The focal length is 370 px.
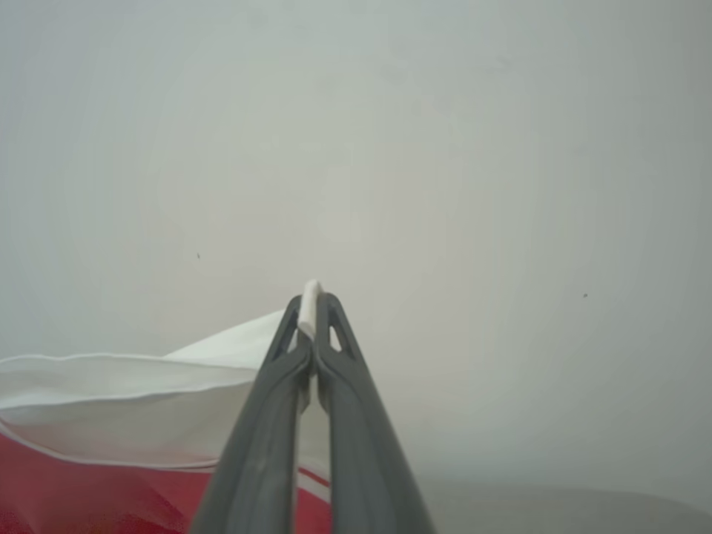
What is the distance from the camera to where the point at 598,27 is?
0.337 m

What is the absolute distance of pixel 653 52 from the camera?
339 millimetres

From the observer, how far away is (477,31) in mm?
342

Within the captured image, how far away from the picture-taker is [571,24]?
33.9 centimetres
